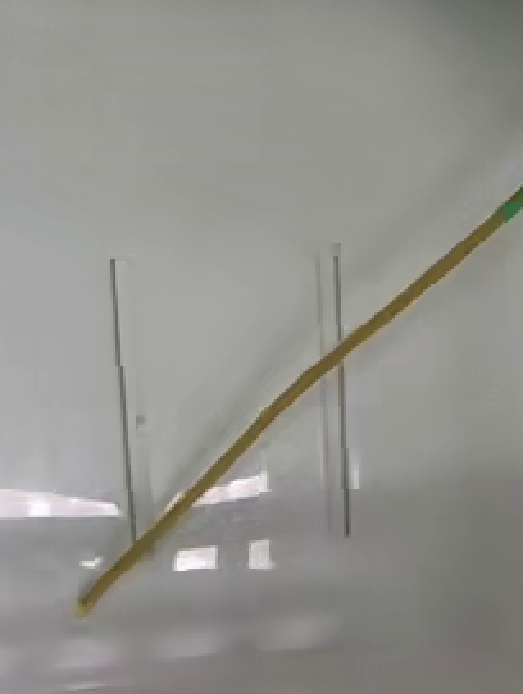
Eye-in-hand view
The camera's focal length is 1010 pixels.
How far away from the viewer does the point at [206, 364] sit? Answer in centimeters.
24.3
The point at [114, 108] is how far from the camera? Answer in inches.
8.8
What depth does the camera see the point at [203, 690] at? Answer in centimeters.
25.8
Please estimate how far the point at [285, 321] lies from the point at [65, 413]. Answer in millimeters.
55
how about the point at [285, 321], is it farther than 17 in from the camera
No
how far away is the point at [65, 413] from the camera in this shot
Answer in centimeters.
24.6
